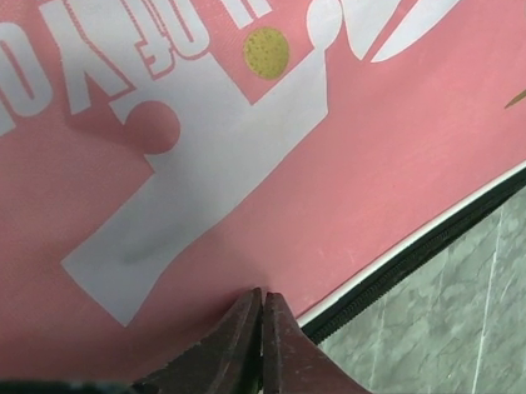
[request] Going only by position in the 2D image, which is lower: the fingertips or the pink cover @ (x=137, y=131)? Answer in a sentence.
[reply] In the 2D image, the fingertips appear lower than the pink cover @ (x=137, y=131).
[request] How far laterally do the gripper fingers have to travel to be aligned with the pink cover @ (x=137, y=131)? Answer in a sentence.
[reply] The horizontal offset in the image from the tool tip to the pink cover is 2.6 centimetres to the left.
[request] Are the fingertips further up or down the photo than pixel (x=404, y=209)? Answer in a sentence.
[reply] In the photo, the fingertips appear further down.
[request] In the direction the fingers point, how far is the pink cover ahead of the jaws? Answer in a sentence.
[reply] Along where the gripper points, the separation between its tips and the pink cover is 0.7 centimetres.
